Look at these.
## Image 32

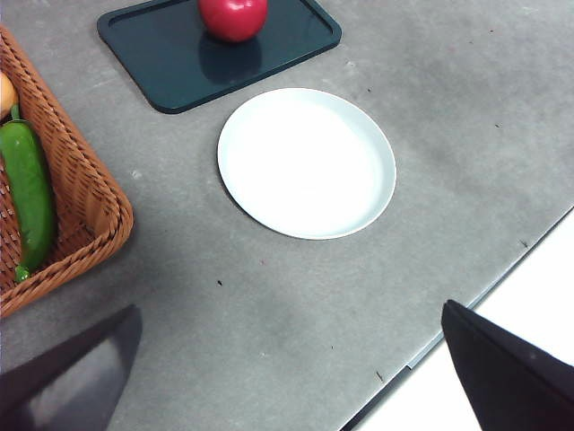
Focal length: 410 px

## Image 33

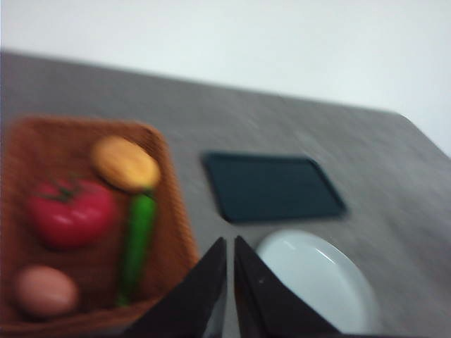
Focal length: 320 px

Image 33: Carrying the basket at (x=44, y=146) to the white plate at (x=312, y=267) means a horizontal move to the right in the frame.
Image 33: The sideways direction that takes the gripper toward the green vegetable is left.
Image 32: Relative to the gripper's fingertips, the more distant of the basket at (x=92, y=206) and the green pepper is the green pepper.
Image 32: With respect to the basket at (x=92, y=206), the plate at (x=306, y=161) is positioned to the right in the frame.
